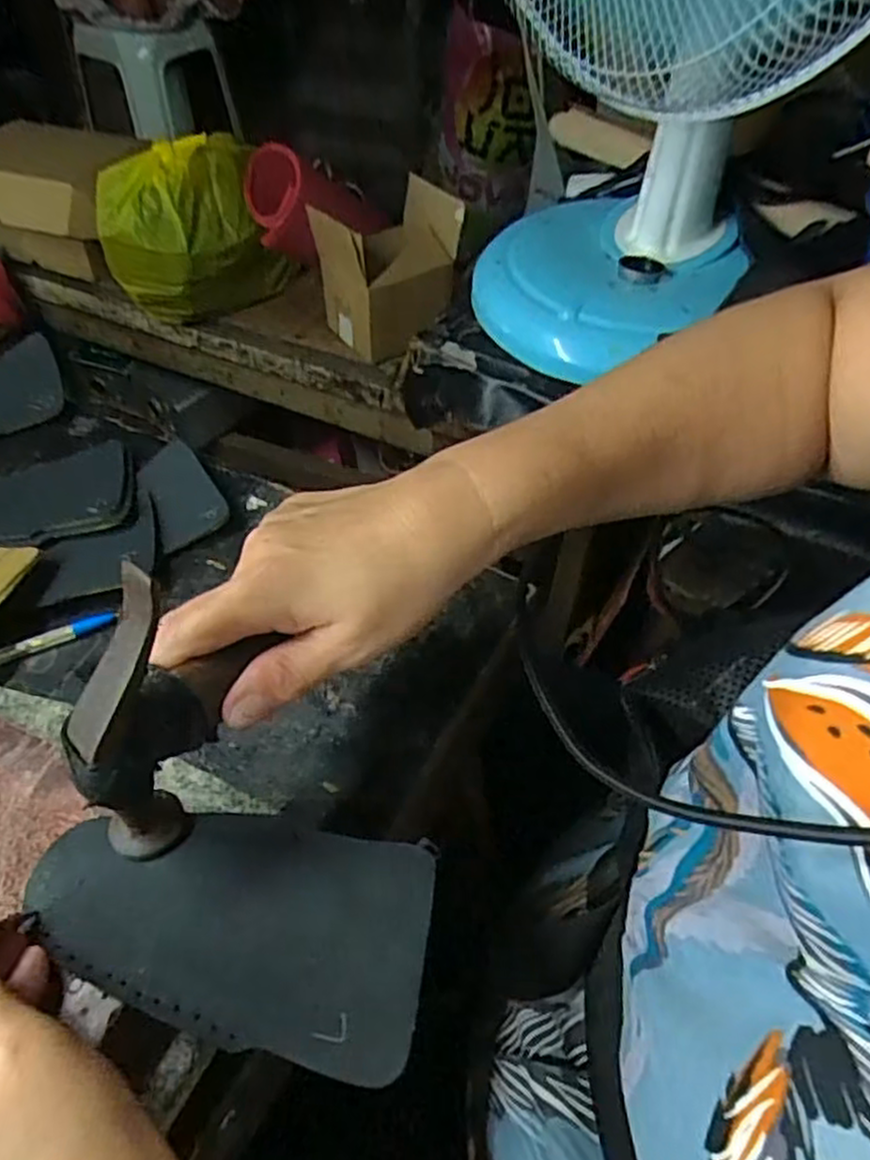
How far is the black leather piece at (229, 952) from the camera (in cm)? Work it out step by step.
Edge pixels: (24, 892), (424, 973)
Physical size: about 15.0 cm
Size in pixels = sqrt((424 - 24)^2 + (973 - 892)^2) = 408 px
Focal length: about 730 px
Depth = focal length * physical size / size in pixels = 730 * 15.0 / 408 = 26.8 cm
